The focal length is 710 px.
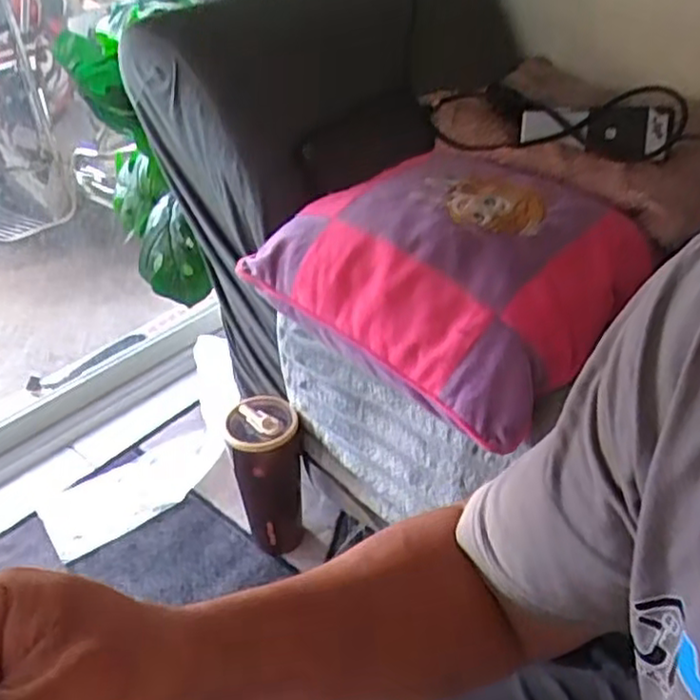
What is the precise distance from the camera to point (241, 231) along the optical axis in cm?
78.3

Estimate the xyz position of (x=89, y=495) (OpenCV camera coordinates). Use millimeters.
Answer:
(-371, 208, 1009)

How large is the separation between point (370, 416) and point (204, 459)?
1.396 ft

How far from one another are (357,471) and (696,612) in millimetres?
534

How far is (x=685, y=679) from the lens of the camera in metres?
0.277

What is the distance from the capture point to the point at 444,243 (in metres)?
0.624

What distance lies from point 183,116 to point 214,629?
557mm

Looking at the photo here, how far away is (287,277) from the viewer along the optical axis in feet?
2.256

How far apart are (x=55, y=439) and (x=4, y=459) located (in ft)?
0.252

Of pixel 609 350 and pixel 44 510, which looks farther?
pixel 44 510

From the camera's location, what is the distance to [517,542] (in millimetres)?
368

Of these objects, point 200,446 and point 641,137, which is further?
point 200,446

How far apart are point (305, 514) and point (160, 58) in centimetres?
62.3

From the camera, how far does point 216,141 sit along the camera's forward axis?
2.391ft

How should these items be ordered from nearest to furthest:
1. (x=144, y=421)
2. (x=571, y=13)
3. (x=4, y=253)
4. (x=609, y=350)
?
(x=609, y=350)
(x=571, y=13)
(x=144, y=421)
(x=4, y=253)

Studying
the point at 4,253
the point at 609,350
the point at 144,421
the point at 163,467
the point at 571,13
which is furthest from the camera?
the point at 4,253

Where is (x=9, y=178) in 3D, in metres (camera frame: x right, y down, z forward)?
(-0.987, -0.497, 2.049)

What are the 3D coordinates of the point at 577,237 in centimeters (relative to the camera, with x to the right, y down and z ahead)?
(20.4, -10.1, 63.5)

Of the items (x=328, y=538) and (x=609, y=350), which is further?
(x=328, y=538)

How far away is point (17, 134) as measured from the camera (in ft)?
6.394

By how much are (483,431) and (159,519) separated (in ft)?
1.890

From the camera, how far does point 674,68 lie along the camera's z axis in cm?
83.3

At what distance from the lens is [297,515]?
957 mm
